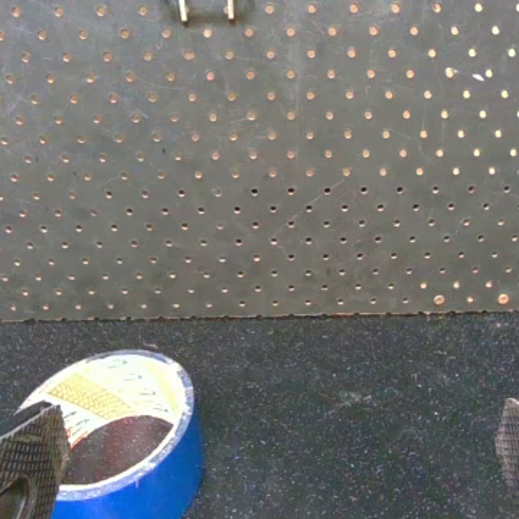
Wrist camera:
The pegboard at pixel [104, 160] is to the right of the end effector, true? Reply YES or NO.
NO
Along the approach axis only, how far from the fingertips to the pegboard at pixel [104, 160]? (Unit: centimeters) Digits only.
24.5
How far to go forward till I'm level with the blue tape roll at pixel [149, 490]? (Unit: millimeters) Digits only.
65
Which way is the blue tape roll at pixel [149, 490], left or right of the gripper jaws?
left
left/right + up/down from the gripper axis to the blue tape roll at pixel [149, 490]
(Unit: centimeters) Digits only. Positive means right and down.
(-6.2, 11.8)
